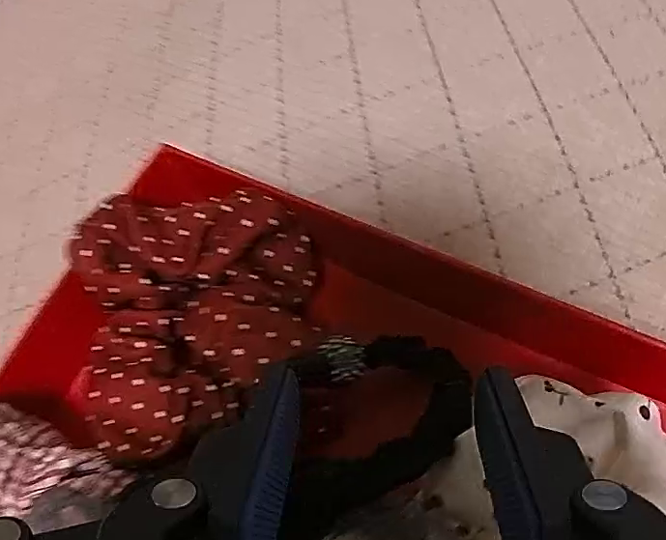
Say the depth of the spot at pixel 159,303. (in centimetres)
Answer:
17.8cm
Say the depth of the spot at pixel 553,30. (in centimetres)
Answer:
22.4cm
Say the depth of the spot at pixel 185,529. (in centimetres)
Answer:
7.4cm
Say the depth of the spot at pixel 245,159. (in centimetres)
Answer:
23.7cm
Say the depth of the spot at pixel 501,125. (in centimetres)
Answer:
20.9cm
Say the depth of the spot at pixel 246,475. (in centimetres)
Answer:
8.5cm
